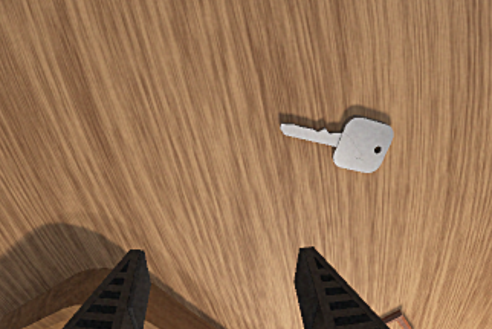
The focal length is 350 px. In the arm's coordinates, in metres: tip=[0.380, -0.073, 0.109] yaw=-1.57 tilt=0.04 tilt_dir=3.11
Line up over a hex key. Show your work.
Hex key: at (402, 322)
Going straight down, the gripper lands at: (220, 155)
Offset right in the image ≈ 0.140 m
Offset up in the image ≈ -0.150 m
Image right, in the arm's axes = (cos(yaw), sin(yaw)) = (cos(-1.57), sin(-1.57)) = (0.001, -1.000)
Image up, in the arm's axes = (-sin(yaw), cos(yaw)) = (1.000, 0.001)
Move = offset right · image right + offset up · image up = 0.140 · (0.001, -1.000) + (-0.150) · (1.000, 0.001) = (-0.150, -0.140) m
Goal = tip + move = (0.380, -0.073) + (-0.150, -0.140) = (0.230, -0.213) m
Length of the move = √((-0.150)² + (-0.140)²) = 0.205 m
Lined up to begin with (within 0.02 m)? 0.205 ≥ 0.02, so no
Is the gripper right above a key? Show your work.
Key: at (350, 141)
Going straight down, the gripper lands at: (220, 155)
Offset right in the image ≈ 0.061 m
Offset up in the image ≈ 0.008 m
Image right, in the arm's axes = (cos(yaw), sin(yaw)) = (cos(-1.57), sin(-1.57)) = (0.001, -1.000)
Image up, in the arm's axes = (-sin(yaw), cos(yaw)) = (1.000, 0.001)
Move = offset right · image right + offset up · image up = 0.061 · (0.001, -1.000) + 0.008 · (1.000, 0.001) = (0.008, -0.061) m
Goal = tip + move = (0.380, -0.073) + (0.008, -0.061) = (0.388, -0.134) m
Length of the move = √(0.008² + (-0.061)²) = 0.062 m
Lined up (within 0.02 m)? 0.062 ≥ 0.02, so no
